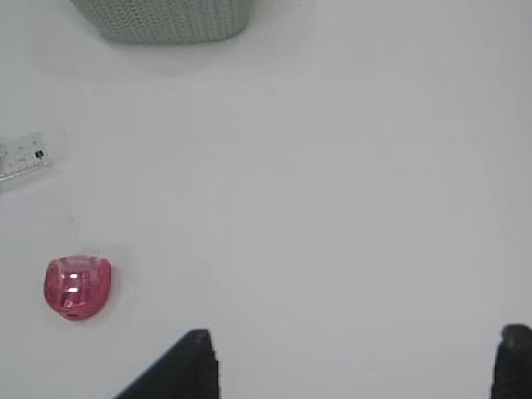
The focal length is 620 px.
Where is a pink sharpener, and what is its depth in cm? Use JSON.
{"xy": [78, 279], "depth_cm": 39.9}
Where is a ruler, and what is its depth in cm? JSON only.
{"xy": [23, 154], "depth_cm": 45.0}
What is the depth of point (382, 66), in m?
0.509
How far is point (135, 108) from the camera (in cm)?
47.8
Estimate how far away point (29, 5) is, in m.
0.516
